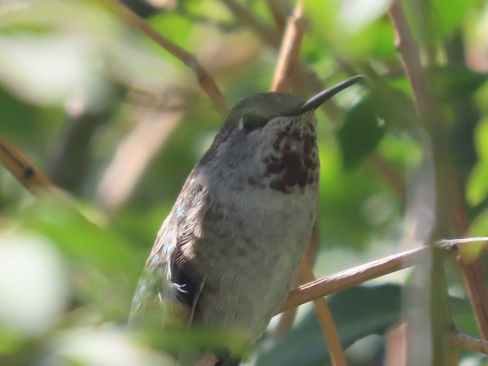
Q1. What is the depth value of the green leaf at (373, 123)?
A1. I'd estimate 20.8 centimetres.

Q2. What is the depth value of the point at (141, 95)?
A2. I'd estimate 29.9 centimetres.

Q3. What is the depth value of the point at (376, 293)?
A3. I'd estimate 23.9 centimetres.

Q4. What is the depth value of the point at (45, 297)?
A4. I'd estimate 12.7 centimetres.

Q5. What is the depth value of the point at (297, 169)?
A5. I'd estimate 22.2 centimetres.

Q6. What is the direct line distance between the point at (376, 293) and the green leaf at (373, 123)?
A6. Just about 5.0 centimetres.

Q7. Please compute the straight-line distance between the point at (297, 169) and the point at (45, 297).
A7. Roughly 10.3 centimetres in a straight line.

